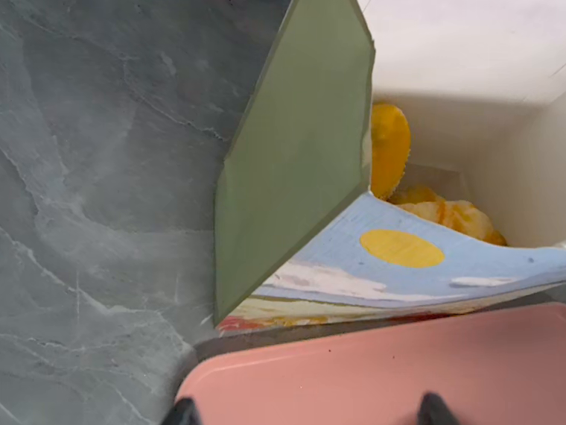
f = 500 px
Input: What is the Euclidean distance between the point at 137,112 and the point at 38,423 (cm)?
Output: roughly 22.2 cm
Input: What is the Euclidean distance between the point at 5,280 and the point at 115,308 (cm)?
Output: roughly 7.5 cm
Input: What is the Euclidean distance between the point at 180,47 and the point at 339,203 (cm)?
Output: roughly 34.4 cm
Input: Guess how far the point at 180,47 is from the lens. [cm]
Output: roughly 46.0 cm
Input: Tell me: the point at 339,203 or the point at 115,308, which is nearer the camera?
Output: the point at 339,203
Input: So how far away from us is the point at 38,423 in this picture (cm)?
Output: roughly 35.3 cm
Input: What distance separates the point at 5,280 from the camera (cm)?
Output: roughly 37.0 cm
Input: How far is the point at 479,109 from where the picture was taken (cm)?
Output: roughly 34.6 cm
